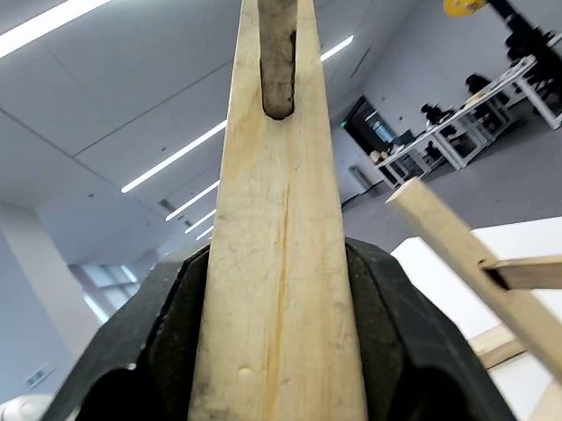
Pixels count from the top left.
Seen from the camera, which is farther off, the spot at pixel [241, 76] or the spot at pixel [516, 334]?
The spot at pixel [516, 334]

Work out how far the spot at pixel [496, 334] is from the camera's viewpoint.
Approx. 12.5 in

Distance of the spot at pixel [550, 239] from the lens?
Approx. 16.6 in

